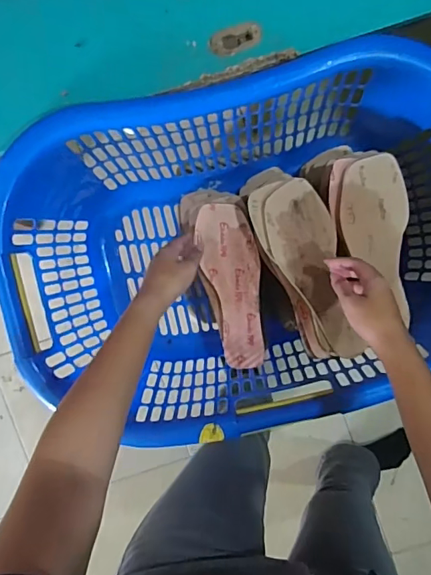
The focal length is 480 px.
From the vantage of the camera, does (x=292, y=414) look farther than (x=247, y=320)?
No

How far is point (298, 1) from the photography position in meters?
0.546

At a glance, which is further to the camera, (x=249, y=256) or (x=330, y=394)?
(x=249, y=256)

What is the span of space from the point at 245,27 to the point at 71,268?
1.301ft

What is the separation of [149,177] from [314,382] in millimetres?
386

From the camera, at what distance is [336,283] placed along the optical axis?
52.3cm

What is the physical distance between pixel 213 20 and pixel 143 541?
1.935 ft

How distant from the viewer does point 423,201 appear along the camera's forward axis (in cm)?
68.9

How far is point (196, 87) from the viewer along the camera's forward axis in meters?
0.570

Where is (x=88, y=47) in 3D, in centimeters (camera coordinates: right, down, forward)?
(-14.8, -28.1, 57.1)

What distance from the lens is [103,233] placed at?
76.6 centimetres

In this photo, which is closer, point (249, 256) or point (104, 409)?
point (104, 409)

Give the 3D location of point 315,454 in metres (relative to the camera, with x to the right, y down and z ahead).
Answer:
(0.251, 0.417, 1.191)

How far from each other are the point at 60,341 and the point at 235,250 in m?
0.262

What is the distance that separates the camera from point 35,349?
589mm

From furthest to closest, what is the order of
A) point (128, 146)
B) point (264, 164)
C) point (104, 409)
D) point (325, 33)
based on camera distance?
point (264, 164), point (128, 146), point (325, 33), point (104, 409)

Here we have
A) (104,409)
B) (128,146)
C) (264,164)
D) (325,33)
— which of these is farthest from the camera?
(264,164)

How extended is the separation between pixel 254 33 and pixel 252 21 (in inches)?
0.57

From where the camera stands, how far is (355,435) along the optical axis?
1.167m

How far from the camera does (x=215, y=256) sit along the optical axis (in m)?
0.672

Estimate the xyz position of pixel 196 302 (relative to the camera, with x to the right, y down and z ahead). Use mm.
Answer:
(-30, 25, 786)

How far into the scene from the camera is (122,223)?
0.775m

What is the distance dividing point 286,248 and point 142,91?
25.5 centimetres
